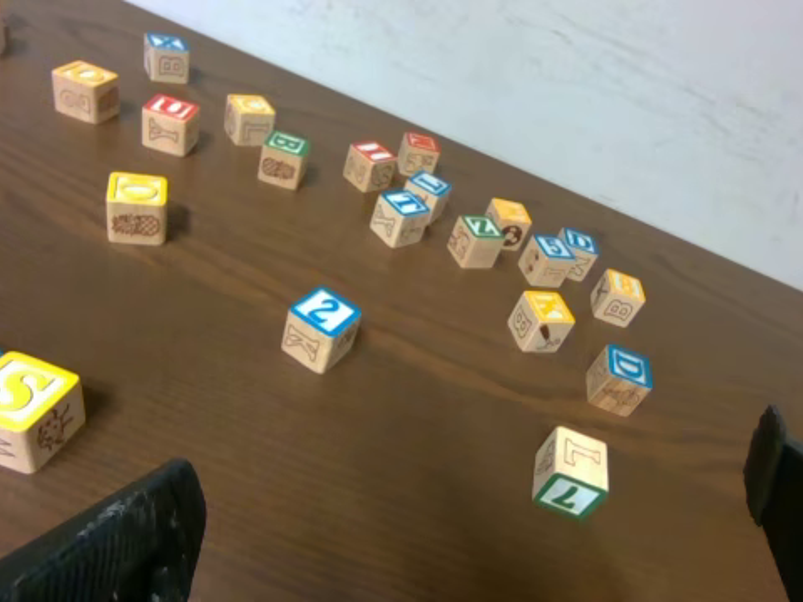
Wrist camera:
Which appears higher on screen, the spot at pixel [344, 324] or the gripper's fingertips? The spot at pixel [344, 324].
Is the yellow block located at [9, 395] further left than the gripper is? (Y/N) Y.
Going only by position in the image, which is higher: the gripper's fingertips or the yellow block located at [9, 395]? The yellow block located at [9, 395].
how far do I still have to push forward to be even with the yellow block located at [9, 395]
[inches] 3.8 inches.
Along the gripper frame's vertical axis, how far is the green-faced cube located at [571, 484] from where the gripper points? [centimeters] Down by 12.6 centimeters.
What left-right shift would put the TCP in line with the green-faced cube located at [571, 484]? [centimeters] Right by 5.3 centimeters.
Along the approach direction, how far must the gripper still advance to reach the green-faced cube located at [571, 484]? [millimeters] 136 millimeters.
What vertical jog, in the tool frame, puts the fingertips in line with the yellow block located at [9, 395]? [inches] Down by 1.8 inches.
